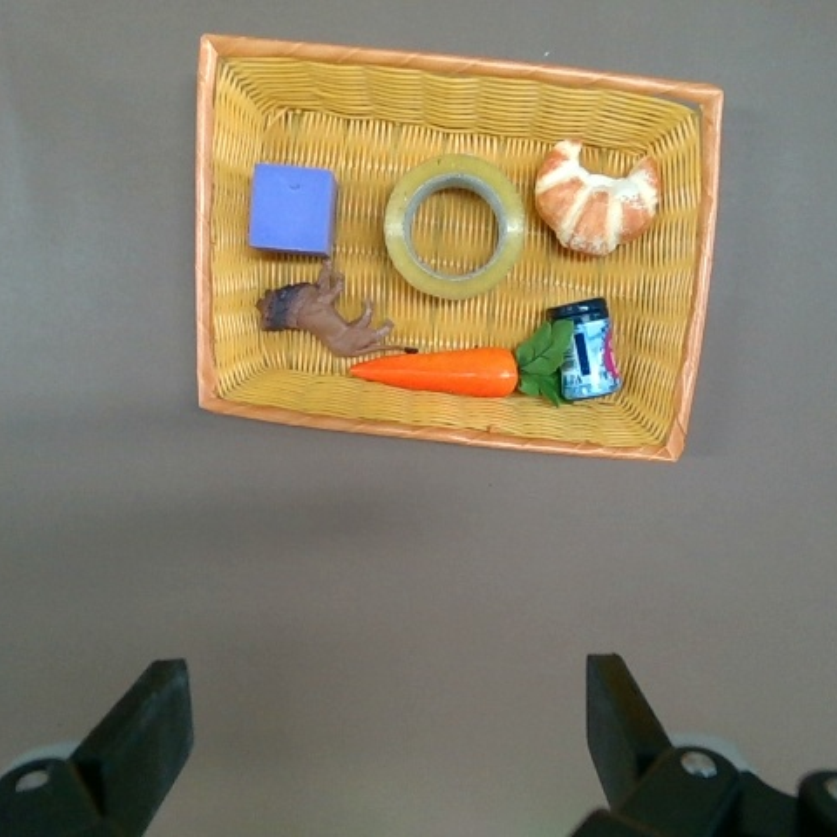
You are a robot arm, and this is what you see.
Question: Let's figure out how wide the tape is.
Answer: 11.6 cm

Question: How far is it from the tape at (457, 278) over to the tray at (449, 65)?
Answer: 16.0 cm

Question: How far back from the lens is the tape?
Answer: 56.5 cm

